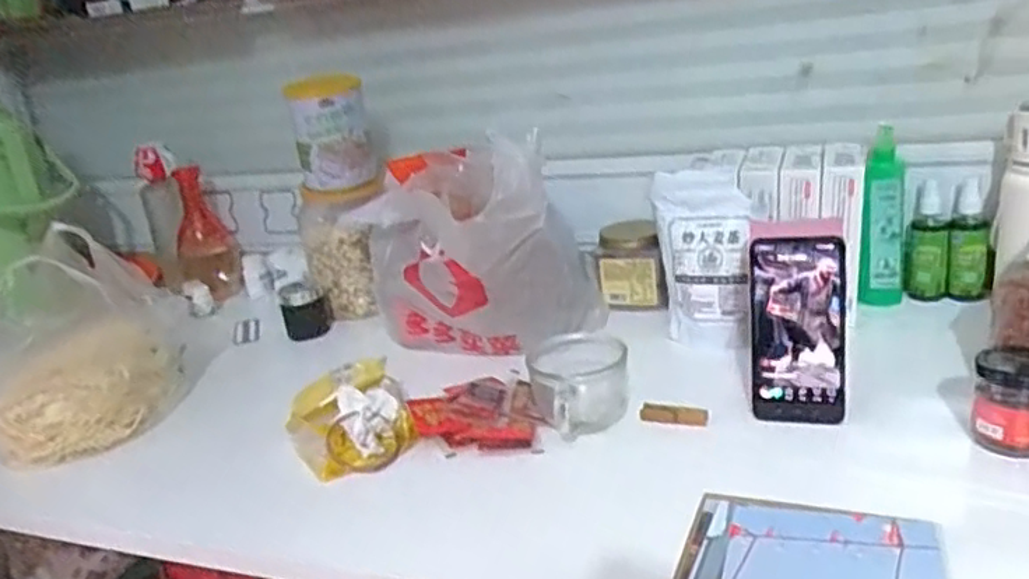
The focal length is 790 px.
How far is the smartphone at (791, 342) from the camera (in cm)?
69.2
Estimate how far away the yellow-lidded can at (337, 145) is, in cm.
103.4
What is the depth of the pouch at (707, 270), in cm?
86.5
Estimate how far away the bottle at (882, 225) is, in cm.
89.3
